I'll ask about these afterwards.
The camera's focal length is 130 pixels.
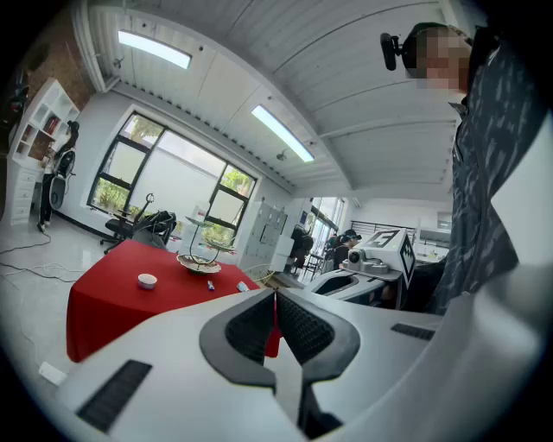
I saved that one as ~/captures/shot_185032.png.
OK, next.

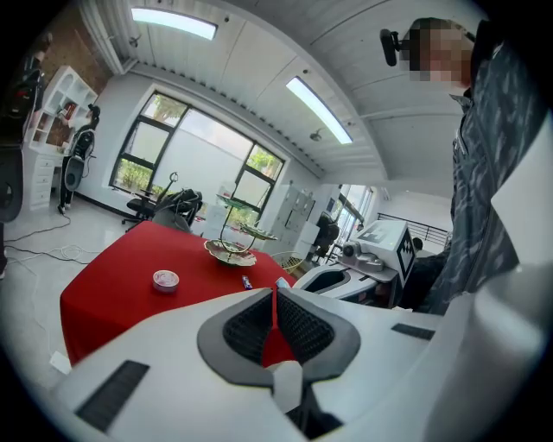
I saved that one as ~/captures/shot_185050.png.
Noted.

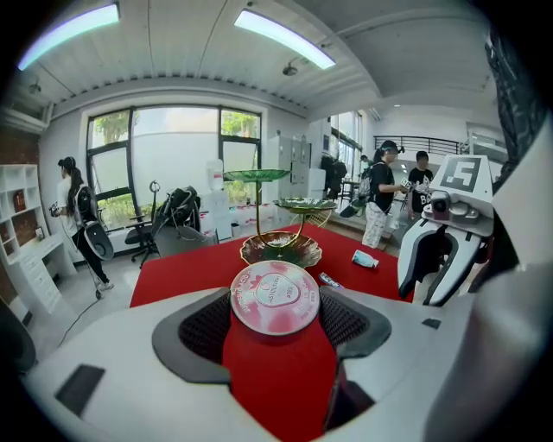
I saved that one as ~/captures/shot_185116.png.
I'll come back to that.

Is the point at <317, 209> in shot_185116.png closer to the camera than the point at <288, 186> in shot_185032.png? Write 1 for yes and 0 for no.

1

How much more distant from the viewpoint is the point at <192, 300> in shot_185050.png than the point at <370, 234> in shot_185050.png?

0.3 feet

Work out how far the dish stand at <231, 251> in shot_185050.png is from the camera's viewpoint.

1.9 feet

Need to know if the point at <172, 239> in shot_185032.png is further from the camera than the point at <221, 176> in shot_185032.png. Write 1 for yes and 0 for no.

0

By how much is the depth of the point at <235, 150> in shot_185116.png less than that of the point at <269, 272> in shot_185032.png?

2.7 feet

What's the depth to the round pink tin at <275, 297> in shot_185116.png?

0.3 feet

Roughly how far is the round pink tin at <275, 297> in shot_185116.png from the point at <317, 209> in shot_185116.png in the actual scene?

1.0 feet

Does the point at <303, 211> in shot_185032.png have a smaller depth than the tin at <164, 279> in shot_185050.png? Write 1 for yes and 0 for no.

0

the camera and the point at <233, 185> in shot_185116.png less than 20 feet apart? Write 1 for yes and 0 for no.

1

